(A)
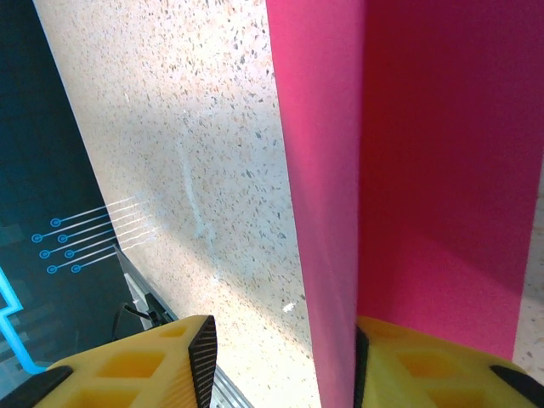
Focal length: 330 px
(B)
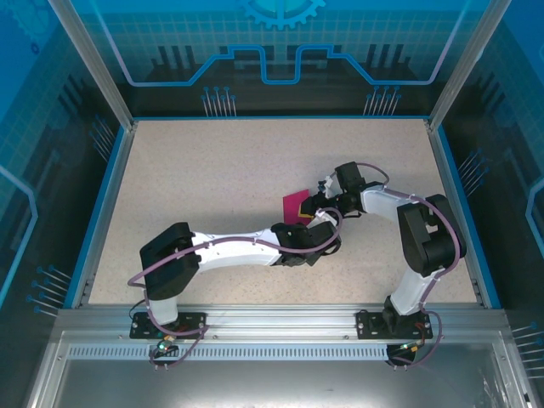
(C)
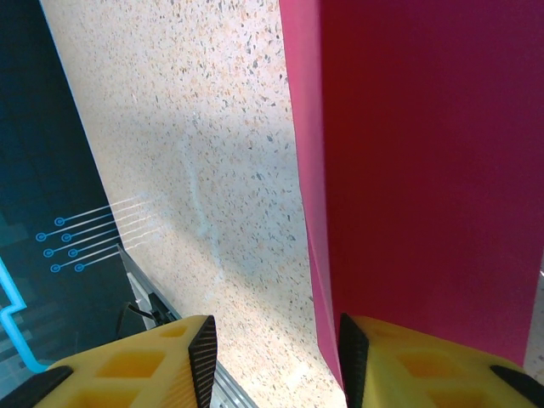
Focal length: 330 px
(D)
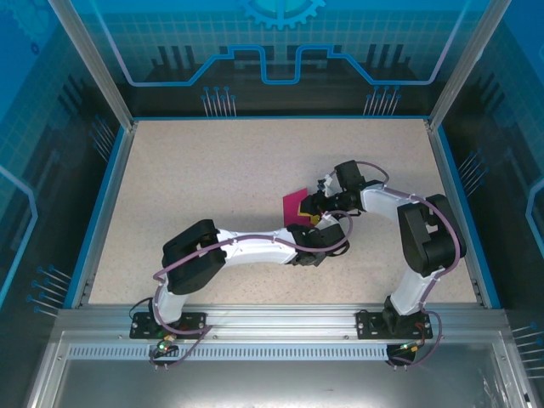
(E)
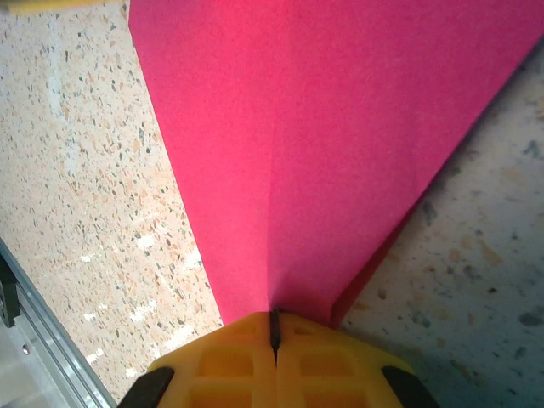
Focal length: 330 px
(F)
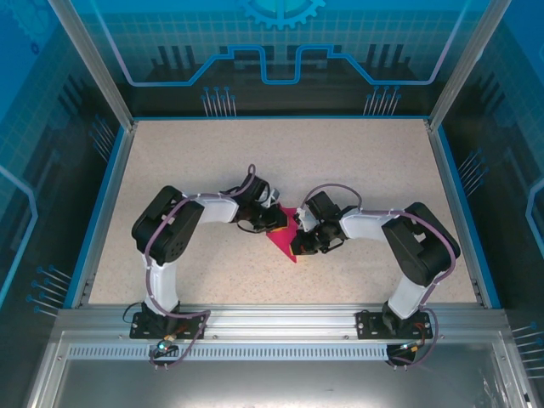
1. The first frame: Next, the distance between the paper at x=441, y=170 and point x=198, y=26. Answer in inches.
5.7
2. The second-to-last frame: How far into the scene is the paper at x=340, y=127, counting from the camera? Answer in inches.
2.6
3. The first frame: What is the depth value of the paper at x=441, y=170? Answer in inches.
3.7
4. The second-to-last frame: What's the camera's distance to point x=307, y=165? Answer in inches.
2.9
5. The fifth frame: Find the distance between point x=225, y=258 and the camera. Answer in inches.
4.0
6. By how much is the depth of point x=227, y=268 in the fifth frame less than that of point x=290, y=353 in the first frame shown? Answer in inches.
4.8
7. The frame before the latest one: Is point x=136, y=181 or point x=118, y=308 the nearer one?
point x=136, y=181
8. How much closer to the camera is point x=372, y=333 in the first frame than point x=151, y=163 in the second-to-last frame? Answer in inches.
1.5
